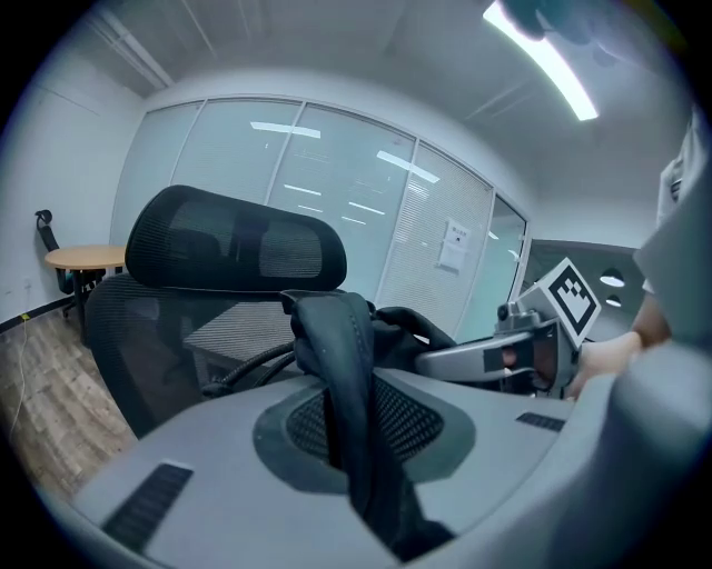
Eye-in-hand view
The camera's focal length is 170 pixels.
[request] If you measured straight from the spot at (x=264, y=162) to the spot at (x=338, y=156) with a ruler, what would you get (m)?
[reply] 0.58
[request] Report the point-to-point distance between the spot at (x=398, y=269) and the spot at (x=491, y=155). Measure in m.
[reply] 1.71
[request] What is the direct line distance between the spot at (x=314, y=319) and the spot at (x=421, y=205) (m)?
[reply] 1.49
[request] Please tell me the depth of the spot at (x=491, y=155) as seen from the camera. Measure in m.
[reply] 1.25
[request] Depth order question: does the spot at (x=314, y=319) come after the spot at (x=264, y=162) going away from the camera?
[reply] No.
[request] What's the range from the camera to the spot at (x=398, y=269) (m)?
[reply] 1.36
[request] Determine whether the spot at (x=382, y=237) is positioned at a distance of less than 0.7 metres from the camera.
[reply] No.
